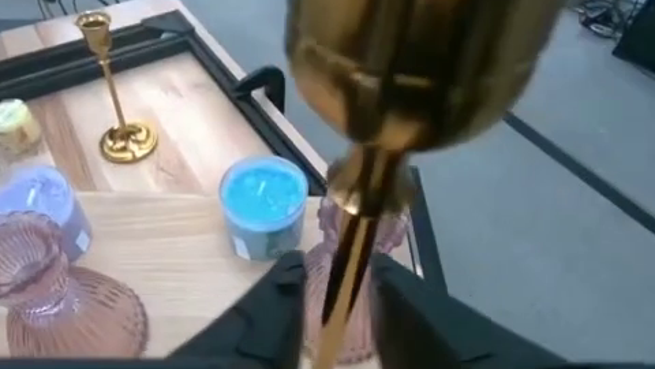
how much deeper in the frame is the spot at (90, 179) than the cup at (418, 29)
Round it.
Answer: 41 centimetres.
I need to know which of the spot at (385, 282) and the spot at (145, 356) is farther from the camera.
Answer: The spot at (145, 356).
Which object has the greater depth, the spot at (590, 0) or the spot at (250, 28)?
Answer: The spot at (590, 0).
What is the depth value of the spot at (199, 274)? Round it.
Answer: 26 centimetres.
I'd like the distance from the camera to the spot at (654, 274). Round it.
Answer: 150 centimetres.
